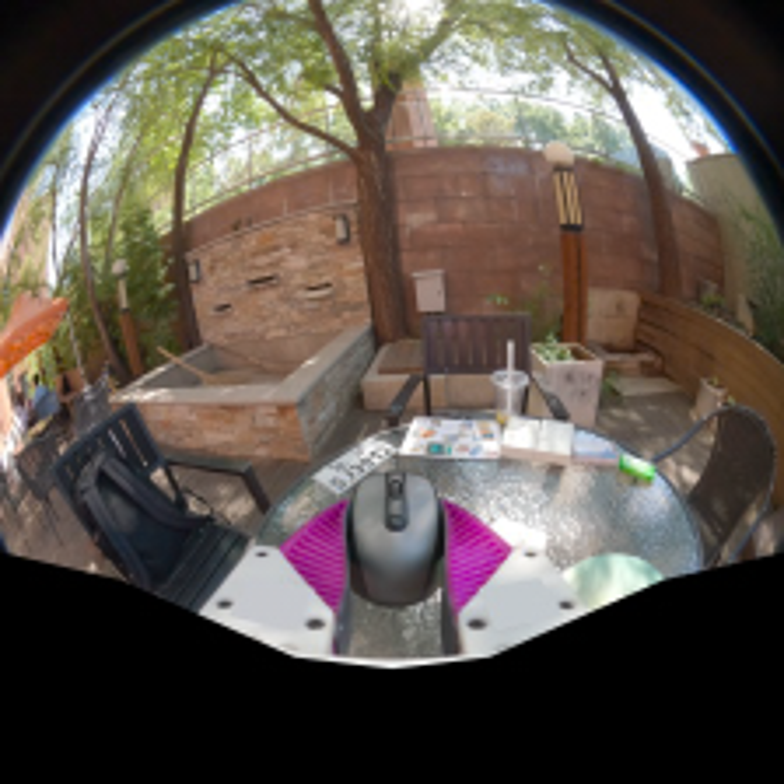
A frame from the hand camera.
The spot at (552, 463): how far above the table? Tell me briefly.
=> Its height is 0.000 meters.
